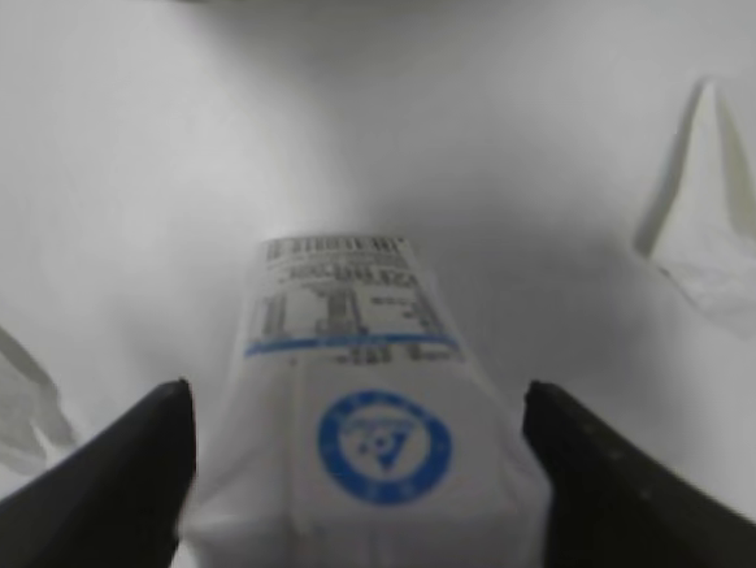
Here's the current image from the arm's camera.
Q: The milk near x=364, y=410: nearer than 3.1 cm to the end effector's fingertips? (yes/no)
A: no
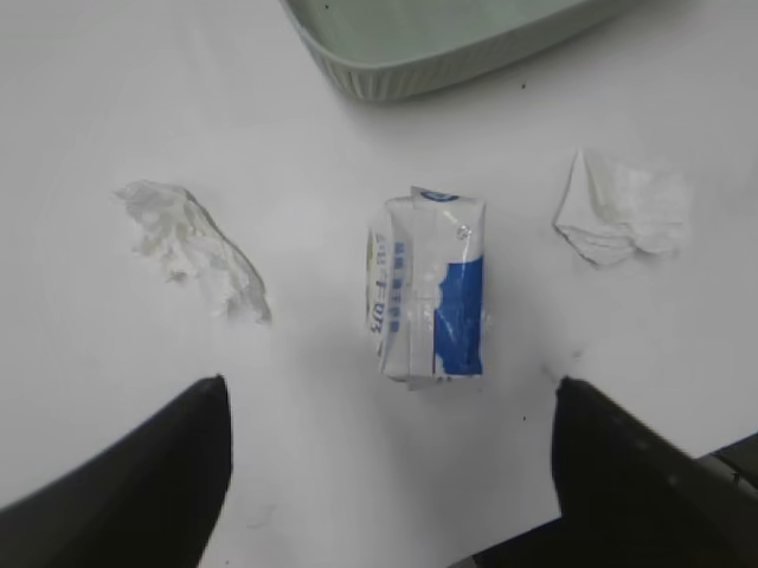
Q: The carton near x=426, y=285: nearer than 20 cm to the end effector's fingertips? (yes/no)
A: yes
